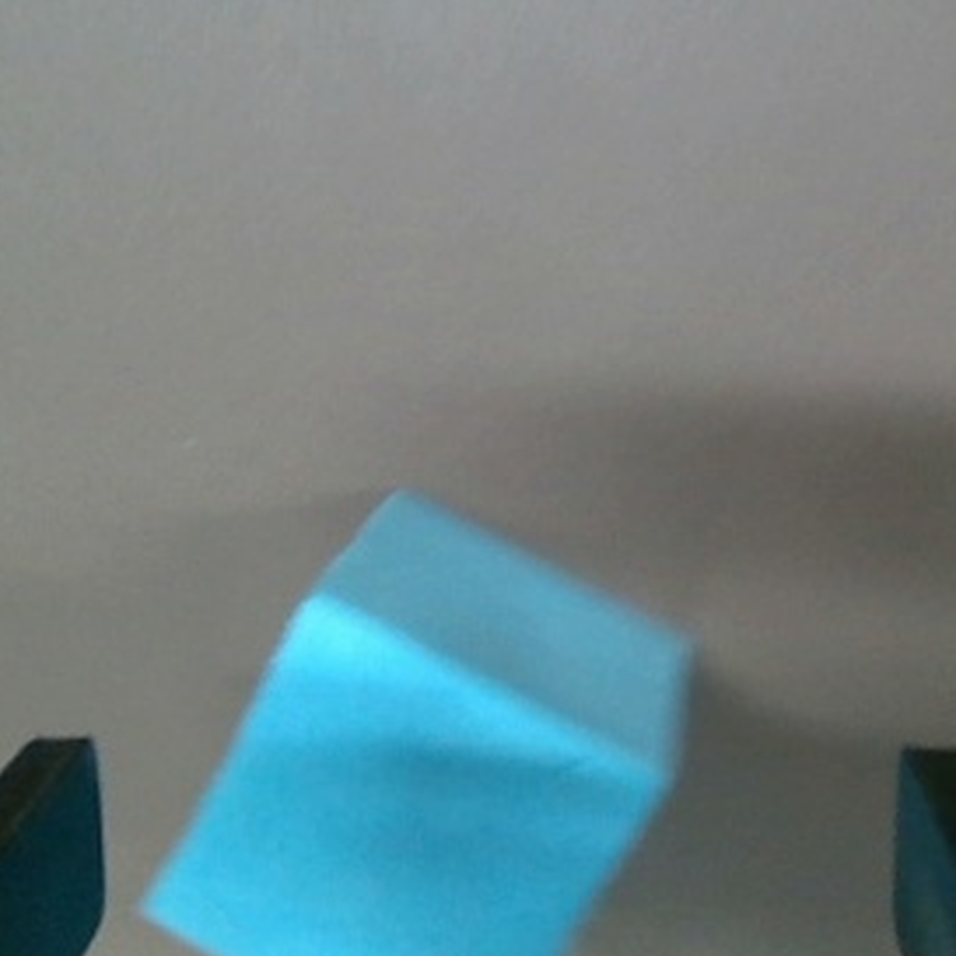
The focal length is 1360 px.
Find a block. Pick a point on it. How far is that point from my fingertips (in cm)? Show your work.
Where the fingertips would meet: at (511, 778), depth ~ 16.4 cm
Block: at (446, 768), depth ~ 20.5 cm
Ahead = object depth - fingertip depth = 20.5 - 16.4 = 4.1 cm
Right of the fingertips ~ -1.3 cm
Down from the fingertips ~ 1.4 cm
Distance = sqrt(ahead**2 + right**2 + down**2) = sqrt(4.1**2 + (-1.3)**2 + 1.4**2) = 4.5 cm
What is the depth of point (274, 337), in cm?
26.4
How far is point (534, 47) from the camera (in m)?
0.253
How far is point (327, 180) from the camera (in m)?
0.260
